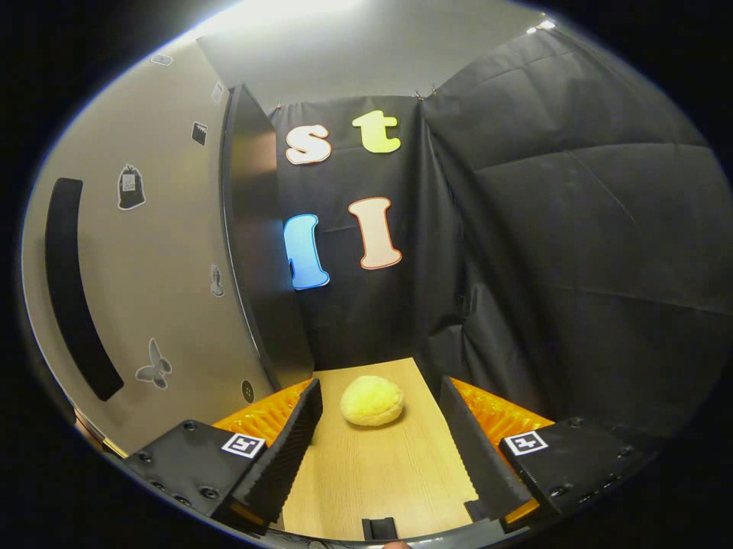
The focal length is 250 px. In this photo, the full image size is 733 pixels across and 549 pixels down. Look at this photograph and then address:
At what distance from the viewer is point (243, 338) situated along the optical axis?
33.8 centimetres

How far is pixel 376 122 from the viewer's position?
91.5 centimetres

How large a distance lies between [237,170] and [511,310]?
2.797 feet

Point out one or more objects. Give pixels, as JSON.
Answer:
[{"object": "wooden table", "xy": [379, 472]}]

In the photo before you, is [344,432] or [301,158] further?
[301,158]

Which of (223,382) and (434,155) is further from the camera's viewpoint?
(434,155)

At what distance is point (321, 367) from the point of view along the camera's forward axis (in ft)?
3.01

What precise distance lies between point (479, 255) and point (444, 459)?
0.74 meters

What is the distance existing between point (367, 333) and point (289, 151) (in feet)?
3.04

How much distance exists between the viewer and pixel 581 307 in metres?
0.39

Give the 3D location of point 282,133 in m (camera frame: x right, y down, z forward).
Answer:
(-0.386, -0.720, 0.883)

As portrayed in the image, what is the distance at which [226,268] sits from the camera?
33.5 centimetres

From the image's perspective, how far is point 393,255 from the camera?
0.95 m

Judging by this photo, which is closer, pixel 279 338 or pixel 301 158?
pixel 279 338

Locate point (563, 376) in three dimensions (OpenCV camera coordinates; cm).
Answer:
(52.4, 31.0, 44.0)

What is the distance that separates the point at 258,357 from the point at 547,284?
667 mm

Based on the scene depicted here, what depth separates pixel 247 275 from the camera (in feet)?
1.23

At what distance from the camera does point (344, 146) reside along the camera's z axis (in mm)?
909
